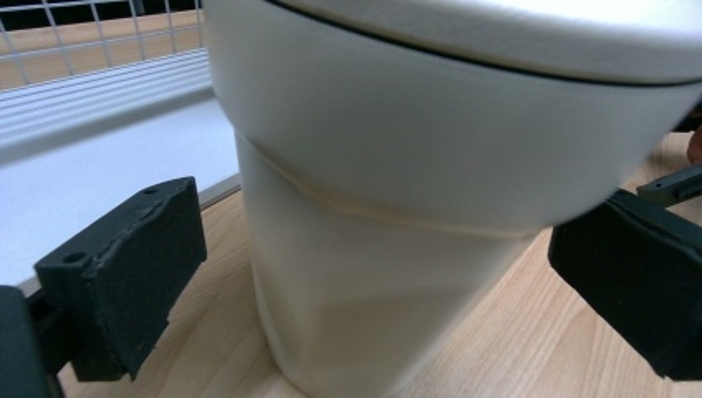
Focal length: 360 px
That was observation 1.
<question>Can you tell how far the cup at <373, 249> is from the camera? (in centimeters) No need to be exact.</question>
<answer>7 cm</answer>
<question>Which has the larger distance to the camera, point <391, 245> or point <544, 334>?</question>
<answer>point <544, 334></answer>
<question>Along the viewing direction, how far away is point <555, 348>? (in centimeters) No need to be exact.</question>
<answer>17 cm</answer>
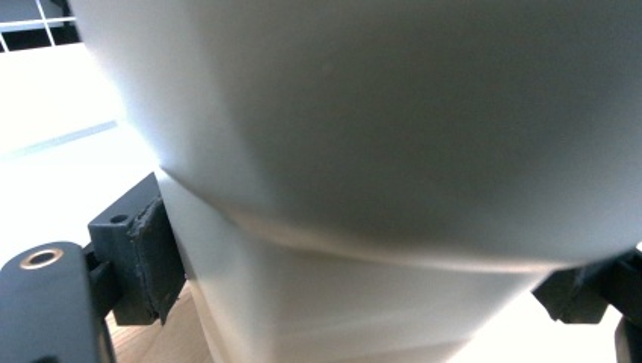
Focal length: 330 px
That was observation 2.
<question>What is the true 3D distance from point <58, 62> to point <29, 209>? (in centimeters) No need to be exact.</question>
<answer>20 cm</answer>
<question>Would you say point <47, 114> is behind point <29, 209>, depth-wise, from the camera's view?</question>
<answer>yes</answer>
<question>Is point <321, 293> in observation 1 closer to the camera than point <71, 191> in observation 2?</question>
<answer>yes</answer>
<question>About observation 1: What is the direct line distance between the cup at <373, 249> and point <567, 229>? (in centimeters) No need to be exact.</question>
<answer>4 cm</answer>
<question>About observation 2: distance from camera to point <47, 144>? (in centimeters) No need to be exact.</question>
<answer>18 cm</answer>
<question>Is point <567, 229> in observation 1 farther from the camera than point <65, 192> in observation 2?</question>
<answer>no</answer>
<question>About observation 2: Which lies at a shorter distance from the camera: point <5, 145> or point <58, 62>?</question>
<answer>point <5, 145></answer>
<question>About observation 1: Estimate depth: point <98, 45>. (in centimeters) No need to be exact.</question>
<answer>31 cm</answer>
